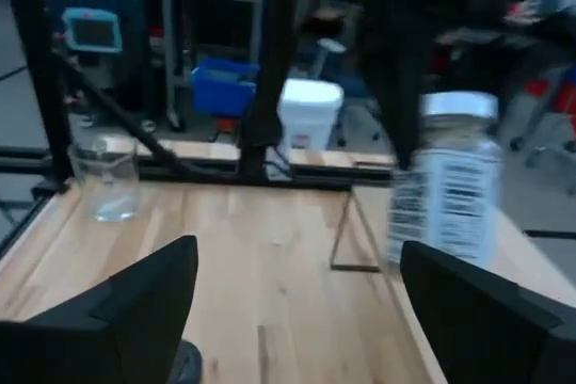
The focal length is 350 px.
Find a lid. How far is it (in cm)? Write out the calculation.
Position in the image: (475, 105)
Opposite edges: (424, 105), (497, 105)
Apparent size = 497 - 424 = 73 px
Actual size: about 4.0 cm
Depth = focal length * actual size / apparent size = 350 * 4.0 / 73 = 19.2 cm
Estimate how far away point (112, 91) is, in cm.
257.8
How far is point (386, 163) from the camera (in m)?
0.852
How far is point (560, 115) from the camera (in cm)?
288.3
